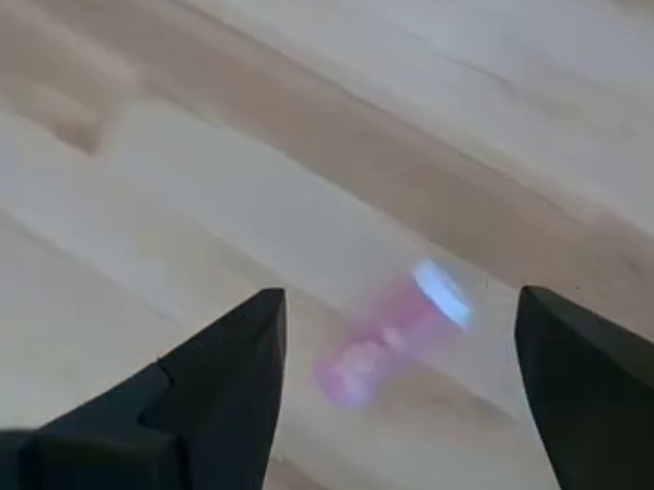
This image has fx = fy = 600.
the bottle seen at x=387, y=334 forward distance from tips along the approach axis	118 millimetres.
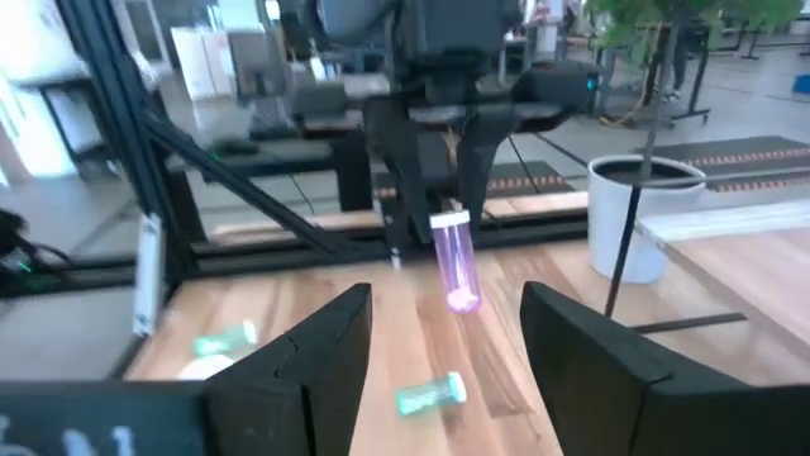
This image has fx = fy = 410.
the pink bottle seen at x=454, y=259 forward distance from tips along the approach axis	139 millimetres.
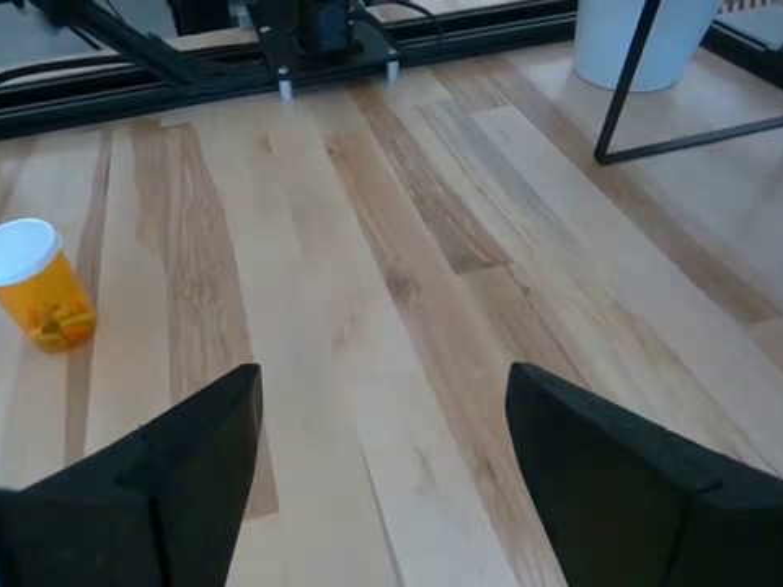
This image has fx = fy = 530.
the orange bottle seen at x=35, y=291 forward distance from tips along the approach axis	163 millimetres.
